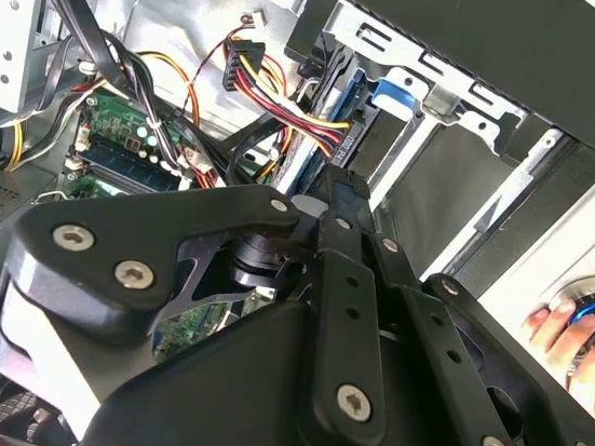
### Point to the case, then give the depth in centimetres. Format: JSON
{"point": [486, 24], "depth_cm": 14}

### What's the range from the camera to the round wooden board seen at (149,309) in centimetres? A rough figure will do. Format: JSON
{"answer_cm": null}

